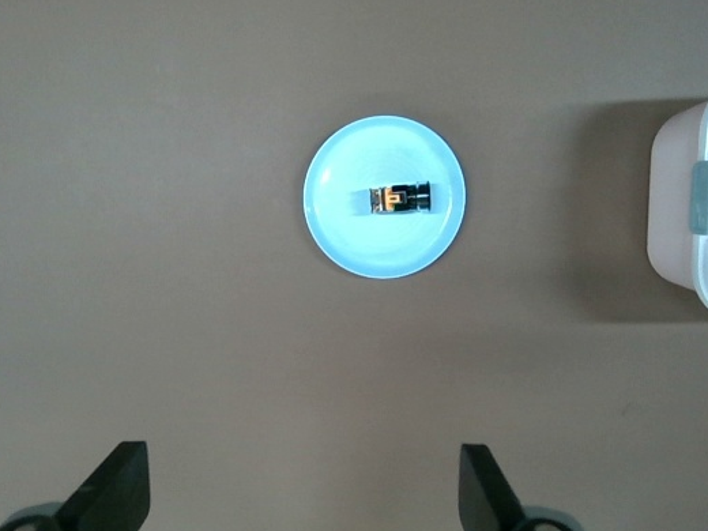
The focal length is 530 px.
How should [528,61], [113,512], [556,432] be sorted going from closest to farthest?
[113,512], [528,61], [556,432]

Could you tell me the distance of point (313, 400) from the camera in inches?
25.84

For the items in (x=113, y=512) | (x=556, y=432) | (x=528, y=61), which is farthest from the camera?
(x=556, y=432)

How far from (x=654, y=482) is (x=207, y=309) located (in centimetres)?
59.6

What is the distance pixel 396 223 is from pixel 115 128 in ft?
1.160

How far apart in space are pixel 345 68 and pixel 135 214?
30.4 centimetres

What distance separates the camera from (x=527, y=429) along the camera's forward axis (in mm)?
656

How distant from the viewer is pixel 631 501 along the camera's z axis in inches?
26.18

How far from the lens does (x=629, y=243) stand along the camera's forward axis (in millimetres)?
625

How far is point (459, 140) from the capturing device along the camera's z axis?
2.017 ft

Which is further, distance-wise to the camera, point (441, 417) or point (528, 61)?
point (441, 417)

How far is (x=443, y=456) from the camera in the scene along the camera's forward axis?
66.2 cm

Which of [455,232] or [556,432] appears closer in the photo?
[455,232]

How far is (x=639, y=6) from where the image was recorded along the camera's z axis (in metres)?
0.593

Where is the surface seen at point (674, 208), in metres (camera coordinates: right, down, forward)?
(0.324, -0.057, 0.542)

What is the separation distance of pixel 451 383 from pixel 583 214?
254 mm

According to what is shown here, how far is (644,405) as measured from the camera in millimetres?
649

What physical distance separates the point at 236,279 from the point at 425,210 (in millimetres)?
241

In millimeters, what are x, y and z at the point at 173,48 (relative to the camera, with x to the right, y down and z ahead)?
(-210, -252, 607)

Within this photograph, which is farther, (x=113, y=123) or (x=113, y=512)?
(x=113, y=123)

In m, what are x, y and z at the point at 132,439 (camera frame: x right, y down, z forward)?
(-0.287, 0.225, 0.668)

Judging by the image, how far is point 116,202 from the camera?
630 mm

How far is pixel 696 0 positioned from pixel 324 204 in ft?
1.531
